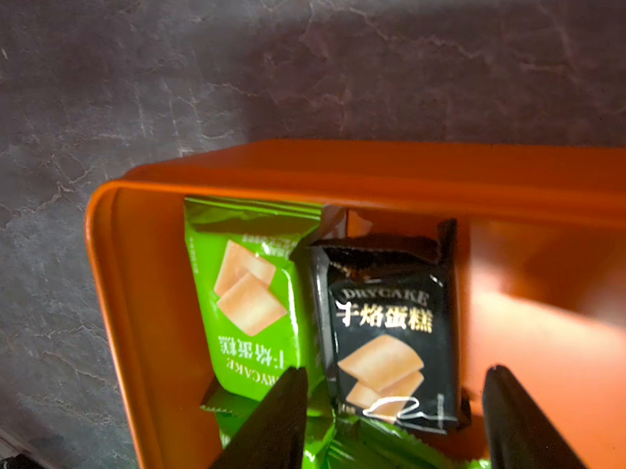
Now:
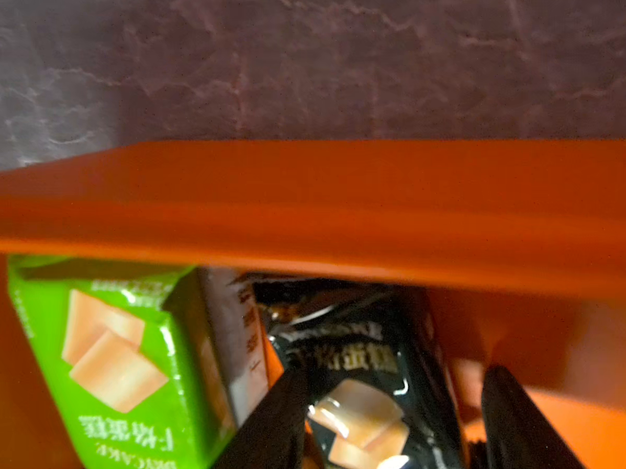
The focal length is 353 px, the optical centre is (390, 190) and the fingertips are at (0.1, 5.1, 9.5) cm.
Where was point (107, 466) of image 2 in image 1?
[233, 377]
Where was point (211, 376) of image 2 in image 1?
[315, 315]
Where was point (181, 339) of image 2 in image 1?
[299, 282]
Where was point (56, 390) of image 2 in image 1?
[205, 314]
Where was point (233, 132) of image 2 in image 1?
[337, 133]
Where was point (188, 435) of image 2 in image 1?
[295, 357]
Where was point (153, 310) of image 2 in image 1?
[282, 259]
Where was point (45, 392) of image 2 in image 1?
[198, 315]
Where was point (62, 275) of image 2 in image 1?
[222, 229]
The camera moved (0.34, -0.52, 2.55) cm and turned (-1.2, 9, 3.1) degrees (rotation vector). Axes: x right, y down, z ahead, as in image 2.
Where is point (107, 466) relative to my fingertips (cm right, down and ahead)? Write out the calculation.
Same point in image 1: (233, 377)
Lens distortion: small
Corrected for the turn = (233, 377) rotated by (1.2, -9, -3.1) degrees = (175, 393)
Shift in y = 393 − 466 = -73 px
Pixels from centre = 393 − 190 = 203 px
Depth = (focal length × move down − pixels from centre × move ahead) ÷ shift = (353 × (-0.52) − 203 × 2.55) ÷ (-73) = (-183.56 − 517.65) ÷ (-73) = -701.21 ÷ (-73) = 9.6 cm
Right of the camera ≈ -7.7 cm
Down from the camera ≈ 7.0 cm
Offset = (right, down, depth) − fingertips = (-7.7, 7.0, 9.6) − (0.1, 5.1, 9.5) = (-7.8, 1.9, 0.1) cm
Would the fingertips close on that exact spot? no
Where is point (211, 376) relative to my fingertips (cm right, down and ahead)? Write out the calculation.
Same point in image 1: (315, 315)
Lens distortion: small
Corrected for the turn = (315, 315) rotated by (1.2, -9, -3.1) degrees = (262, 318)
Shift in y = 318 − 376 = -58 px
Pixels from centre = 318 − 190 = 128 px
Depth = (focal length × move down − pixels from centre × move ahead) ÷ shift = (353 × (-0.52) − 128 × 2.55) ÷ (-58) = (-183.56 − 326.4) ÷ (-58) = -509.96 ÷ (-58) = 8.8 cm
Right of the camera ≈ -4.5 cm
Down from the camera ≈ 4.3 cm
Offset = (right, down, depth) − fingertips = (-4.5, 4.3, 8.8) − (0.1, 5.1, 9.5) = (-4.6, -0.8, -0.7) cm
Would the fingertips close on that exact spot? maybe
